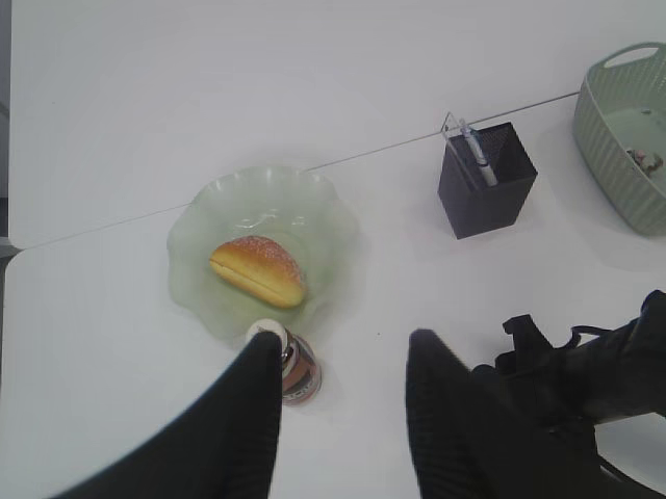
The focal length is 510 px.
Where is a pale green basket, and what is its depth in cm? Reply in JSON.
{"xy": [620, 108], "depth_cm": 66.6}
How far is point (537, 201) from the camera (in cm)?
62.5
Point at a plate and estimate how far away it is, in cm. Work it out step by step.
Location: (281, 203)
Opposite edges: (169, 254), (349, 249)
Size in the image = √((349 − 169)² + (254 − 249)²) = 180 px
Actual size ≈ 20.3 cm
Depth = focal length × actual size ÷ size in the image = 510 × 20.3 ÷ 180 = 57.5 cm
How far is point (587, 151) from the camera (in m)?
0.622
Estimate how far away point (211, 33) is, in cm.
81.5
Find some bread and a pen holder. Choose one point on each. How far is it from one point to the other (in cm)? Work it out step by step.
Bread: pixel (253, 262), depth ≈ 55.0 cm
Pen holder: pixel (477, 208), depth ≈ 54.8 cm
Difference in the image plane ≈ 24.7 cm
Depth difference = 55.0 − 54.8 = 0.2 cm
Distance = √(difference in the image plane² + depth difference²) = √(24.7² + 0.2²) = 24.7 cm
